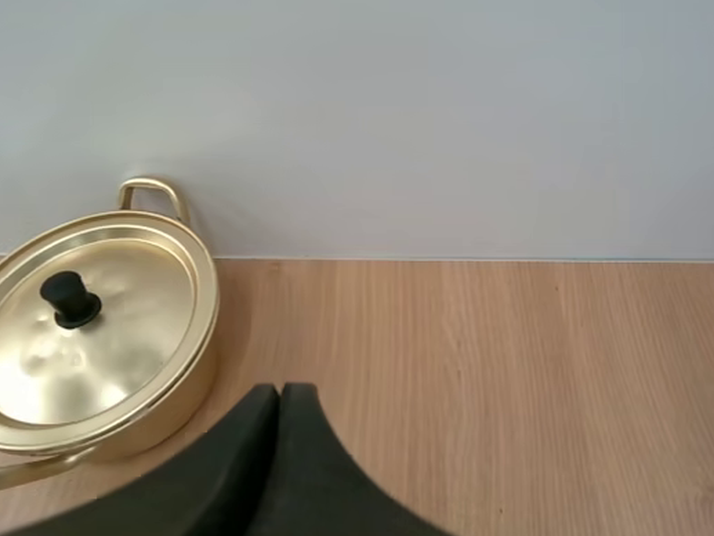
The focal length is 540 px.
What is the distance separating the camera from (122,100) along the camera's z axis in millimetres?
321

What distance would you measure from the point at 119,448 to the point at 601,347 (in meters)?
0.313

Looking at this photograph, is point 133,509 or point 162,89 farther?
point 162,89

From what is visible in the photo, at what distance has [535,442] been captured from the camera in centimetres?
32.5

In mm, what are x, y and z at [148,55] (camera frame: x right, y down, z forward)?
(-117, -119, 295)

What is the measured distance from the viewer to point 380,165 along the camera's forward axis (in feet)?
1.139

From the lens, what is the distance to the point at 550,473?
31.3cm

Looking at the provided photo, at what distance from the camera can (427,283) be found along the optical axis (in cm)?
40.7

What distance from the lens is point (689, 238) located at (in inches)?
14.90

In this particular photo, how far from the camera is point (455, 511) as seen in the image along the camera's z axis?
0.998 feet

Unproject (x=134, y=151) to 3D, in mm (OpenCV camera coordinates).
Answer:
(-150, -79, 354)

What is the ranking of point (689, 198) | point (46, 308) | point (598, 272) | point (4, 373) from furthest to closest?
point (598, 272) → point (689, 198) → point (46, 308) → point (4, 373)

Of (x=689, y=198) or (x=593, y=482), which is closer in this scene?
(x=593, y=482)

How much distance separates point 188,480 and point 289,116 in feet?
0.914

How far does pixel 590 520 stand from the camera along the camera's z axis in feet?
0.970

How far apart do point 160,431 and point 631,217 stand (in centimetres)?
33.9

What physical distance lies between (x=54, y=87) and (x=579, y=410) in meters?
0.378

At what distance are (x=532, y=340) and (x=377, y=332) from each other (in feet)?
0.348

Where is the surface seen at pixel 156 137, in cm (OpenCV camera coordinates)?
(-13.0, -8.5, 34.2)

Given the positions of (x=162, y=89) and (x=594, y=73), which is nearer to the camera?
(x=594, y=73)

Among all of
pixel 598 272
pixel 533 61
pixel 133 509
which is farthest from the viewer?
pixel 598 272

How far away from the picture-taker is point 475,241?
399 mm

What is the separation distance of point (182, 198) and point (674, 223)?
1.131 ft
